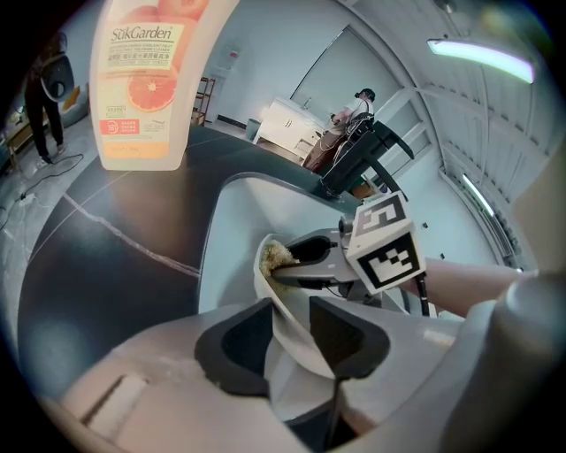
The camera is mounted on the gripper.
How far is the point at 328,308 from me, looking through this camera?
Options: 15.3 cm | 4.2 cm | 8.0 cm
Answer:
8.0 cm
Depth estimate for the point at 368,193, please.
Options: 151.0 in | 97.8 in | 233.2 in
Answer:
97.8 in
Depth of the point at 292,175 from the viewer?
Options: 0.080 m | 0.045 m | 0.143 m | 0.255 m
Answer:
0.255 m
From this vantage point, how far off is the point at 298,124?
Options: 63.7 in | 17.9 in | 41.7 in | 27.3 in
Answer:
63.7 in
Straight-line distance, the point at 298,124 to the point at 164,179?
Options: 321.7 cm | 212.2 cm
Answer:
212.2 cm
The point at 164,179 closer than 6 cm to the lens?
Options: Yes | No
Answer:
No
